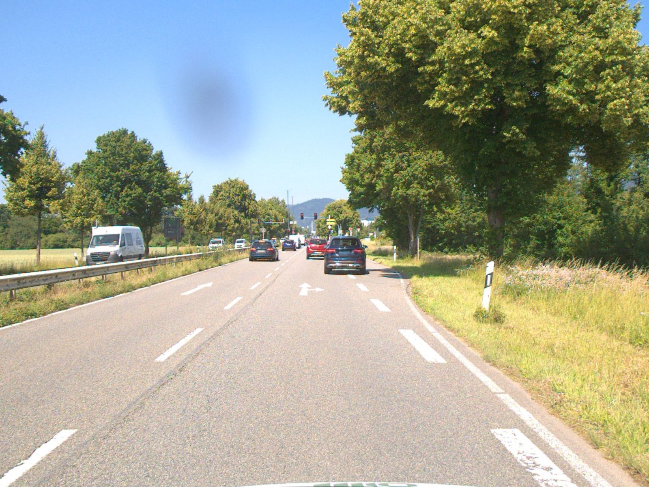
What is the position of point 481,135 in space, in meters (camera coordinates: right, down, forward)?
(5.78, -3.78, 24.07)

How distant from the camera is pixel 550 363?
7.74m

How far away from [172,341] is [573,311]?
23.8ft

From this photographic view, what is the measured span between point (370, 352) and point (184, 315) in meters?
5.44

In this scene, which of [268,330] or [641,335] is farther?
[268,330]

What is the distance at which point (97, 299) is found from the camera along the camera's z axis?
16571 millimetres

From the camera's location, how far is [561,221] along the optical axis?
36246 mm

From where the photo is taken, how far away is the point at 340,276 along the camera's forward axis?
27.2 m

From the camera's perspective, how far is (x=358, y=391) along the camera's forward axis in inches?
264

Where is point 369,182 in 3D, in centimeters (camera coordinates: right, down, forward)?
(374, -475, 5393)

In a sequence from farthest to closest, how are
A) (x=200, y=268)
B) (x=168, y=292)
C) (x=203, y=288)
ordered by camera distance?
(x=200, y=268) → (x=203, y=288) → (x=168, y=292)

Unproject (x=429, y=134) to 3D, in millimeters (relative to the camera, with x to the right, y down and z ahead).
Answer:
(4479, -4448, 27869)

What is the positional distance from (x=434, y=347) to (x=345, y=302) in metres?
6.97

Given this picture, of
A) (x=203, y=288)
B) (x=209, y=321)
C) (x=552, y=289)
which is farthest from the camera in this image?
(x=203, y=288)

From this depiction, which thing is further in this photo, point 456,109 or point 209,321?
point 456,109

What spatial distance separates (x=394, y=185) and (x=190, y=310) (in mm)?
29360

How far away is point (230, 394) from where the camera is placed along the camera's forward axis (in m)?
6.62

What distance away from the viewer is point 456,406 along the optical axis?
20.2 feet

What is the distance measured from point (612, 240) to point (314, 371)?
26954 mm

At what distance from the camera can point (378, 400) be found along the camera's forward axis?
20.7 feet

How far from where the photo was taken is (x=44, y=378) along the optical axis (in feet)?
24.2

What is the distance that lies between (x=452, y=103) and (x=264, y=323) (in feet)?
40.2

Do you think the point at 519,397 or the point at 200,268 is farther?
the point at 200,268
